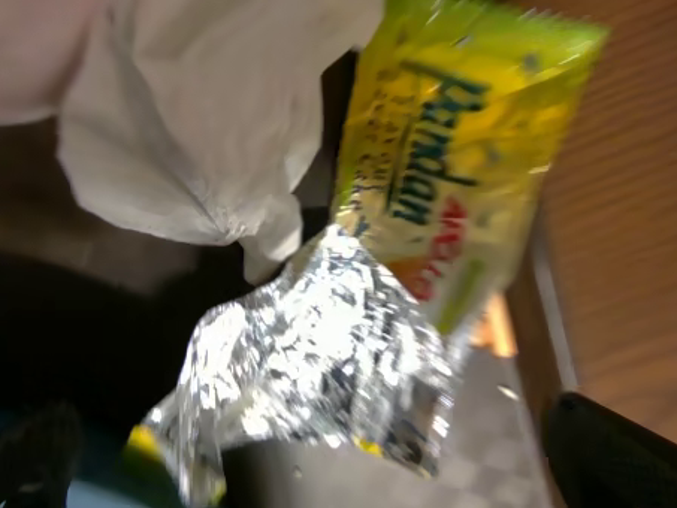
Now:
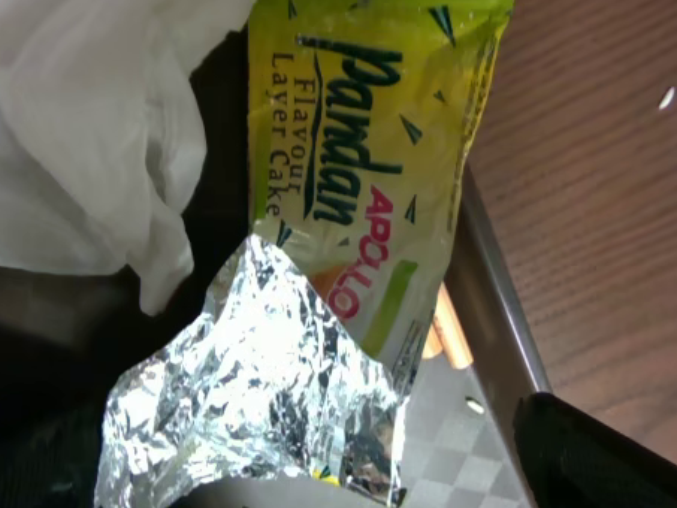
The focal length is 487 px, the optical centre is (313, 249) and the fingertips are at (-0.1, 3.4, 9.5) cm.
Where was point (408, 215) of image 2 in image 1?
[480, 223]
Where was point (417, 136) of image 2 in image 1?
[496, 157]
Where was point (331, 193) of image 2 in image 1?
[410, 196]
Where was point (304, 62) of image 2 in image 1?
[403, 82]
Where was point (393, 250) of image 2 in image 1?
[464, 250]
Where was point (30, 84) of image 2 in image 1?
[188, 78]
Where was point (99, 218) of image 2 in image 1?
[226, 197]
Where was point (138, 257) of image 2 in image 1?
[251, 233]
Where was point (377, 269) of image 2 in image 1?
[450, 265]
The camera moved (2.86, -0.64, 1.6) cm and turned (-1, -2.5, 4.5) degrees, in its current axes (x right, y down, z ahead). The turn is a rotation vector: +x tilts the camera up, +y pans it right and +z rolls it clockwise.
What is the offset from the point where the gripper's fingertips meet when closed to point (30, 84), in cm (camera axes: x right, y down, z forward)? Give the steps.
Same point in image 1: (188, 78)
Lens distortion: small
Corrected for the turn = (188, 78) rotated by (1, 2.5, -4.5) degrees = (196, 80)
Disparity in x = 196 - 30 = 166 px
Pixels from centre = 196 - 313 = -117 px
Depth = (focal length · move right - pixels from centre · move ahead) / disparity = (487 · 2.86 - (-117) · 1.6) / 166 = (1392.82 - (-187.2)) / 166 = 1580.02 / 166 = 9.5 cm
Right of the camera = (x - centre x) · depth / focal length = (30 - 313) · 9.5 / 487 = -5.5 cm
Down from the camera = (y - centre y) · depth / focal length = (84 - 249) · 9.5 / 487 = -3.2 cm
Offset = (right, down, depth) - fingertips = (-5.5, -3.2, 9.5) - (-0.1, 3.4, 9.5) = (-5.4, -6.6, 0.0) cm
Is that point where the fingertips would close? no
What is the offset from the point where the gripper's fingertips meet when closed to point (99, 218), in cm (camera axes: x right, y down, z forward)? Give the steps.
Same point in image 1: (226, 197)
Lens distortion: small
Corrected for the turn = (226, 197) rotated by (1, 2.5, -4.5) degrees = (243, 195)
Disparity in x = 243 - 99 = 144 px
Pixels from centre = 243 - 313 = -70 px
Depth = (focal length · move right - pixels from centre · move ahead) / disparity = (487 · 2.86 - (-70) · 1.6) / 144 = (1392.82 - (-112)) / 144 = 1504.82 / 144 = 10.5 cm
Right of the camera = (x - centre x) · depth / focal length = (99 - 313) · 10.5 / 487 = -4.6 cm
Down from the camera = (y - centre y) · depth / focal length = (218 - 249) · 10.5 / 487 = -0.7 cm
Offset = (right, down, depth) - fingertips = (-4.6, -0.7, 10.5) - (-0.1, 3.4, 9.5) = (-4.5, -4.1, 1.0) cm
Is that point where the fingertips would close? no
